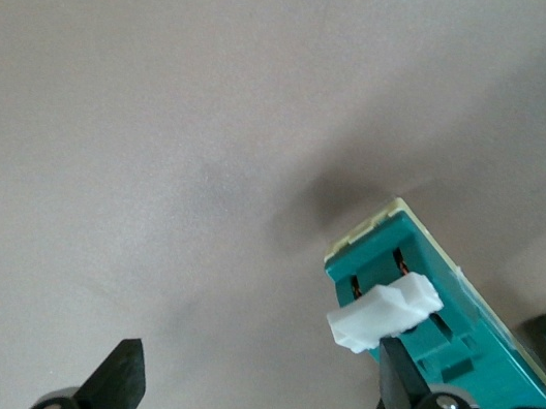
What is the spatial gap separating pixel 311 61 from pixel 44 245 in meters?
0.190

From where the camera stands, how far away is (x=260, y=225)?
0.677ft

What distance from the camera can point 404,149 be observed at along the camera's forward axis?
17.7 cm

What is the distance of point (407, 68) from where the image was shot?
0.545 feet

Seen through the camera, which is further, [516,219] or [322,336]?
[322,336]

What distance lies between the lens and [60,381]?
28.1 centimetres

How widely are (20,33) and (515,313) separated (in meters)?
0.283

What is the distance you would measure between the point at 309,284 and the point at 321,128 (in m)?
0.082

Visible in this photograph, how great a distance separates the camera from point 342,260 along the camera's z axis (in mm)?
177

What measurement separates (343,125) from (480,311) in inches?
3.92

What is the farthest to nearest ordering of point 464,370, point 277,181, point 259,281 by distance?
point 259,281 > point 277,181 > point 464,370

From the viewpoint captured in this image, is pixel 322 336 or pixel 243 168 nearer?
pixel 243 168

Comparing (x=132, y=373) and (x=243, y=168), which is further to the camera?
(x=243, y=168)

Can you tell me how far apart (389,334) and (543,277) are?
87 millimetres

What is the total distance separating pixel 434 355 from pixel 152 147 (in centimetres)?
16.4

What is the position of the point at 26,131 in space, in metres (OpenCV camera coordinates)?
(-0.135, -0.040, 0.222)

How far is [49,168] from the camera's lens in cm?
22.6

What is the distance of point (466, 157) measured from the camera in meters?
0.172

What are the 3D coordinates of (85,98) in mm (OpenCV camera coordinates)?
(-96, -54, 207)

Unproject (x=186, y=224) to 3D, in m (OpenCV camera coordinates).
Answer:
(-0.046, 0.011, 0.216)

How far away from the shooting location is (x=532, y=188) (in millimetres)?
170

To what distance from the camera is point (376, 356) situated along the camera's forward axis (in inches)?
6.65

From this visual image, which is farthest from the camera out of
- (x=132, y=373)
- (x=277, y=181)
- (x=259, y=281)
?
(x=259, y=281)
